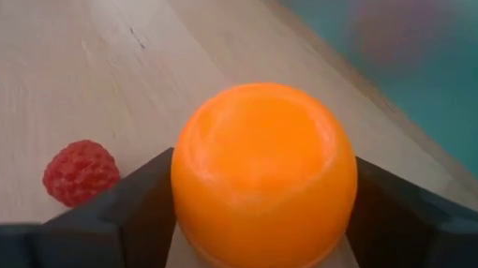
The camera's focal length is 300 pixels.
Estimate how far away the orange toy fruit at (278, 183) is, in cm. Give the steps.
Real span ≈ 5.0 cm
Opposite edges: (171, 183), (357, 183)
Span in the image = 357 − 171 = 186 px
Distance = focal length × real span / span in the image = 300 × 5.0 / 186 = 8.1 cm
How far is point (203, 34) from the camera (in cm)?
17.1
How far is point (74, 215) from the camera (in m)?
0.060
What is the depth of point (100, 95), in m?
0.150
